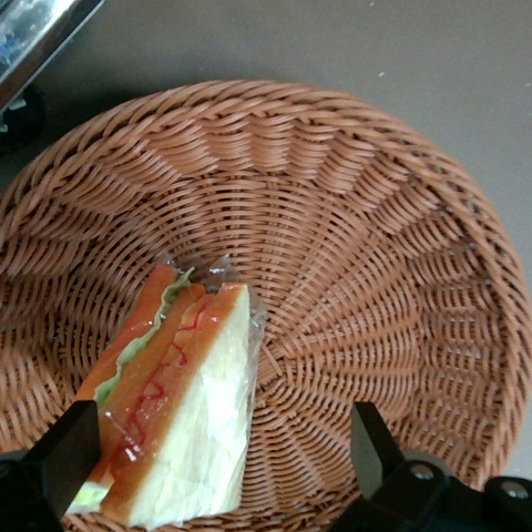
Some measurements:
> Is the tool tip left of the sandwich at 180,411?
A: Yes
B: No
B: No
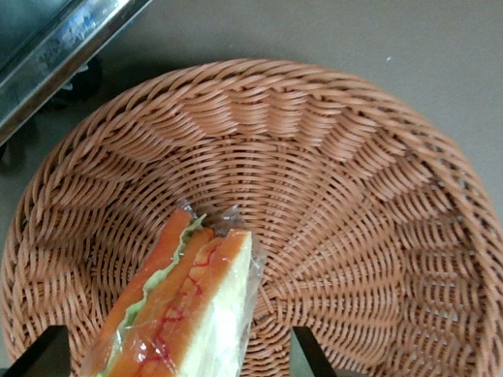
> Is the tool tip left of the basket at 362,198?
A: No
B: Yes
B: Yes
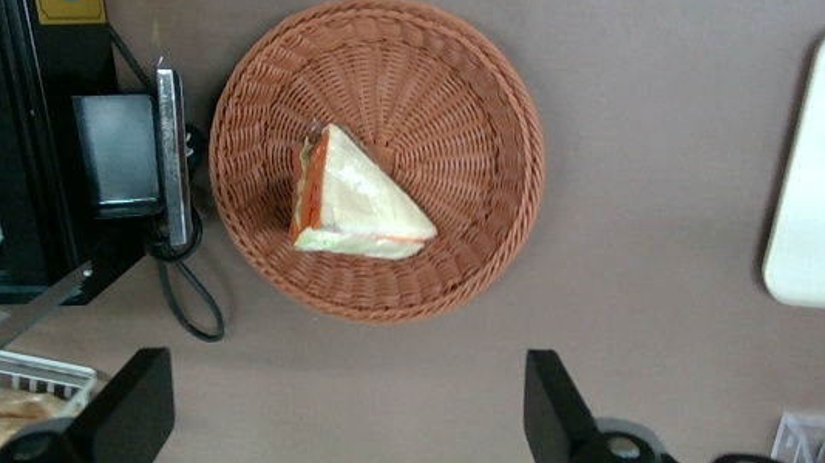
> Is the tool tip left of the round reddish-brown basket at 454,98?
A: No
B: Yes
B: Yes
